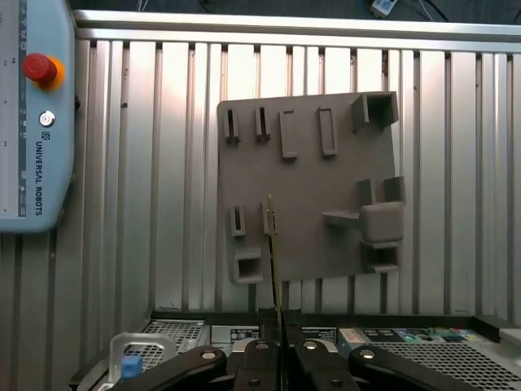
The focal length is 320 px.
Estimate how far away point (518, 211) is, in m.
0.39
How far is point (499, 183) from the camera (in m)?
0.40
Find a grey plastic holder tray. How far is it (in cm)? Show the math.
Position in the image: (303, 150)
Edges: (306, 96), (310, 277)
Apparent size = √((310 - 306)² + (277 - 96)²) = 181 px
True size ≈ 21.6 cm
Distance from the camera = focal length · true size / apparent size = 320 · 21.6 / 181 = 38.2 cm
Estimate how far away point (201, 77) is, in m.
0.39
